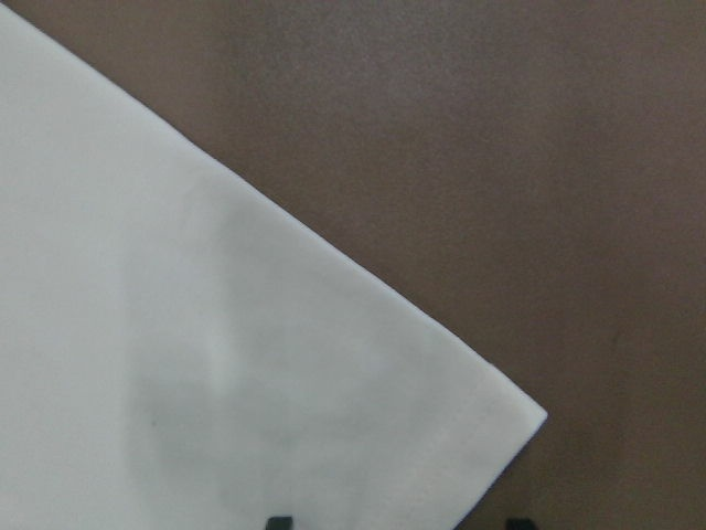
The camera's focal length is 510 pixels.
lens-to-spot at (x=51, y=86) distance: 15 cm
camera-to-spot at (x=488, y=70) distance: 15 cm
estimated depth of the spot at (x=396, y=112): 15 cm
the spot at (x=653, y=475) depth estimate: 14 cm
